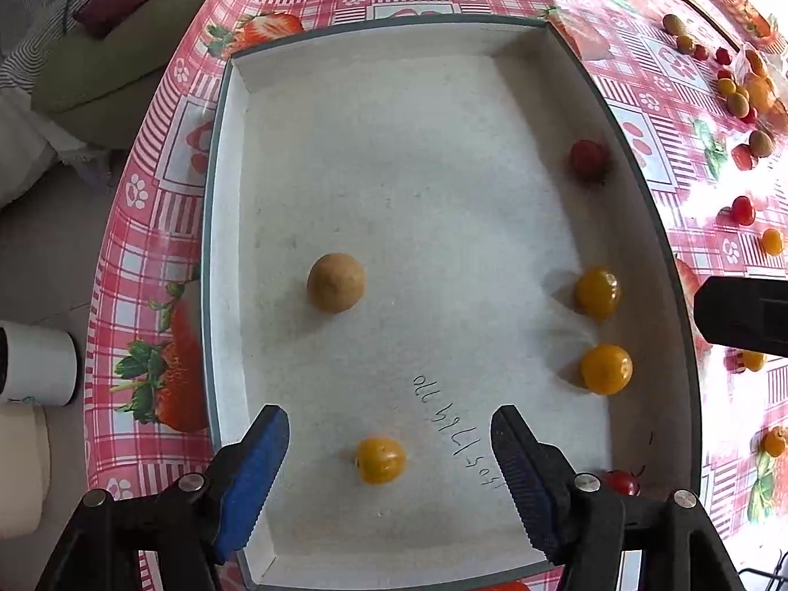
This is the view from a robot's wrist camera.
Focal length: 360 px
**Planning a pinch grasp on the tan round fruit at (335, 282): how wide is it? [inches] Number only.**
1.0

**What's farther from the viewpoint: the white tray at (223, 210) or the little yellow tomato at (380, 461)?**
white tray

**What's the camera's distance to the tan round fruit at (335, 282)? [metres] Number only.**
0.144

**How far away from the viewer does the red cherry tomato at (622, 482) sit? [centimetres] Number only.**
12.7

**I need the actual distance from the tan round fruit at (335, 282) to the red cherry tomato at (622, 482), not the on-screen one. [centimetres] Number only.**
15.8

